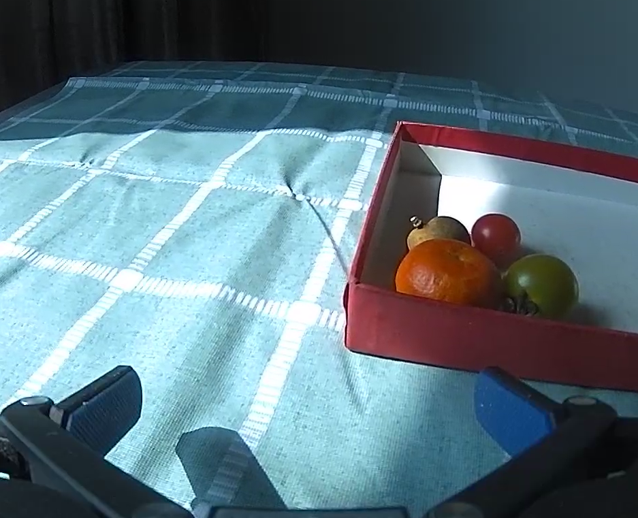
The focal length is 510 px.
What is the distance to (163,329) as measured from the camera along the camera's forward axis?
0.668 ft

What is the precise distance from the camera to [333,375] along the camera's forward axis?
0.619 feet

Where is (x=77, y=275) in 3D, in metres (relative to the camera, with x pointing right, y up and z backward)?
(-0.120, -0.009, -0.233)

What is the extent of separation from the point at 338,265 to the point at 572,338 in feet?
0.393

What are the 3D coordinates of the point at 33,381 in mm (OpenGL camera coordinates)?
(-113, -49, -174)

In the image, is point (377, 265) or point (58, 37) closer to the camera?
point (377, 265)

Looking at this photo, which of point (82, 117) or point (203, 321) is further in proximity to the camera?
point (82, 117)

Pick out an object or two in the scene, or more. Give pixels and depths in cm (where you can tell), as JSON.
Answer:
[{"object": "green tomato", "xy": [540, 285], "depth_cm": 19.1}, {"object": "red cherry tomato", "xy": [494, 234], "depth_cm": 23.9}, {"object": "red tray", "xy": [527, 352], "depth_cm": 17.6}, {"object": "small brown fruit", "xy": [438, 229]}]

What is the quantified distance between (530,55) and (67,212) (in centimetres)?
105.4

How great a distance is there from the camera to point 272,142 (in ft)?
1.233

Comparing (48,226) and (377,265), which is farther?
(48,226)

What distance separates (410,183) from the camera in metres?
0.324

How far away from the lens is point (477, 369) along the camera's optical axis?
0.618 feet

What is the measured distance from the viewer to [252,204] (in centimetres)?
29.7

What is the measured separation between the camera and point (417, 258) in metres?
0.200

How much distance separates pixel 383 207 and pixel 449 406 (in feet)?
0.379

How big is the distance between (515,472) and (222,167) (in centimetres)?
30.0

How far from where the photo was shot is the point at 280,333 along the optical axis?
207 mm
